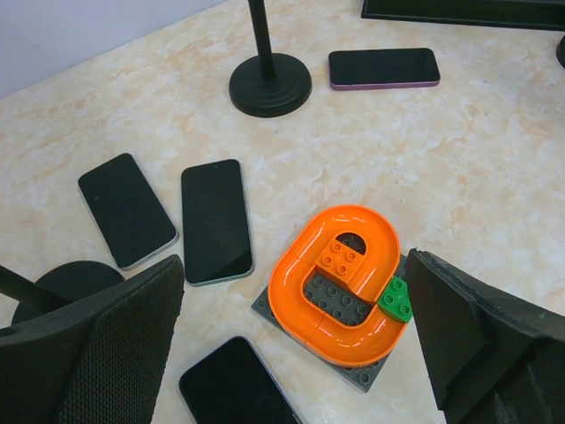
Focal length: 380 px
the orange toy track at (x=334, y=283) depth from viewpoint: 0.36 metres.
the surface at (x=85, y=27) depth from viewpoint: 0.57 metres.
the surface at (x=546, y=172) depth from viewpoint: 0.41 metres.
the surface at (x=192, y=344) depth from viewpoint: 0.36 metres.
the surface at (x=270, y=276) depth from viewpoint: 0.36 metres.
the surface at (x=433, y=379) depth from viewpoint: 0.12 metres.
